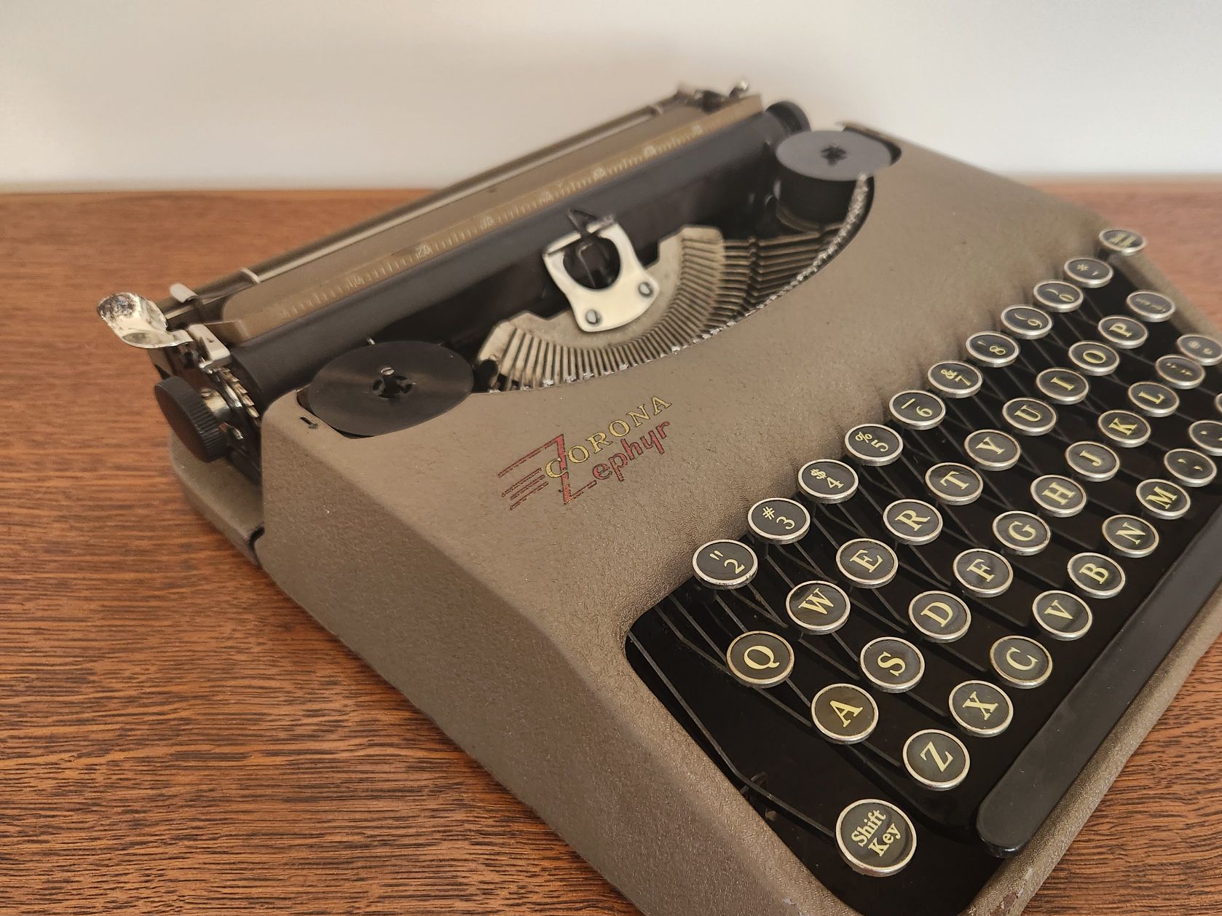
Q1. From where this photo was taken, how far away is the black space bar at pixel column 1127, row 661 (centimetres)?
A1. Approximately 35.2 centimetres.

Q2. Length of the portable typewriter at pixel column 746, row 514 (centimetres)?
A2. Approximately 28.2 centimetres.

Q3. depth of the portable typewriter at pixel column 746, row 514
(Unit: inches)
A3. Approximately 13.9 inches.

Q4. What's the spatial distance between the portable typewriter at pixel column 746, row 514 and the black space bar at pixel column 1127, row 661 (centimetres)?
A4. Approximately 9.8 centimetres.

